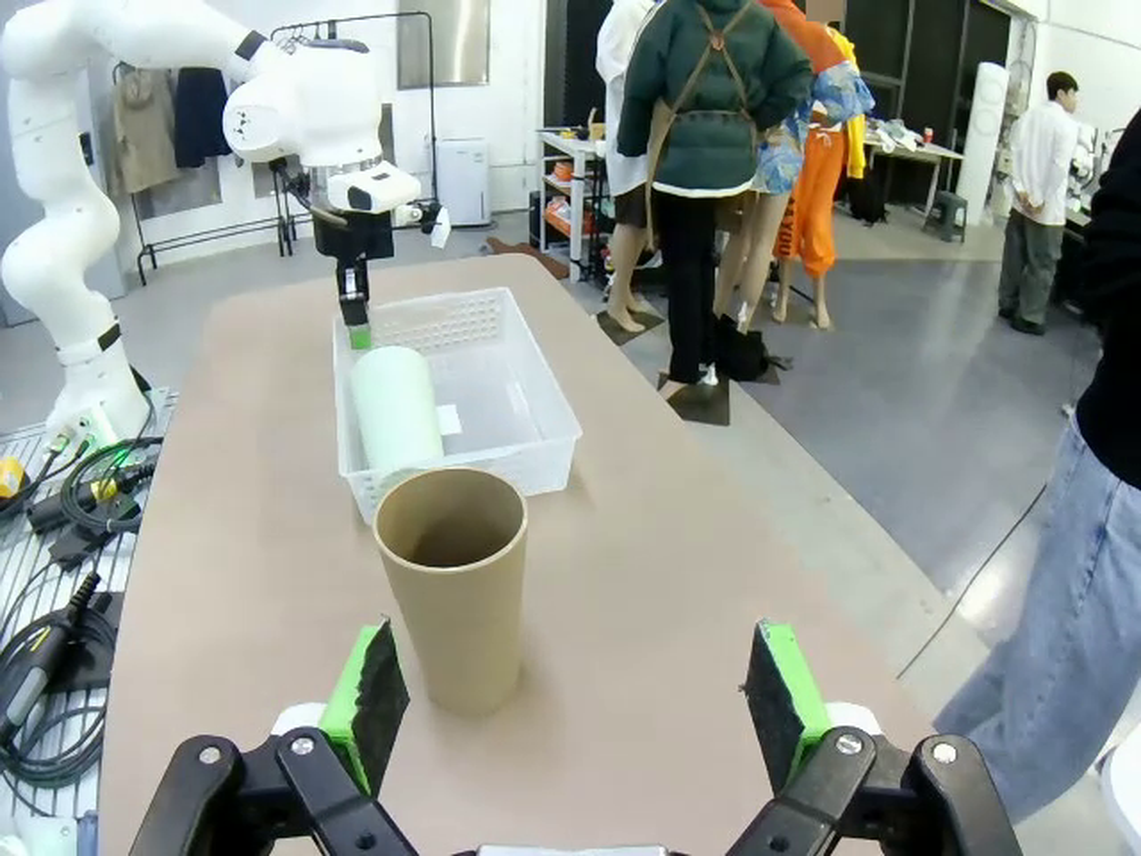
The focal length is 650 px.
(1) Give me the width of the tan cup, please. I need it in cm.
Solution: ~7.3 cm
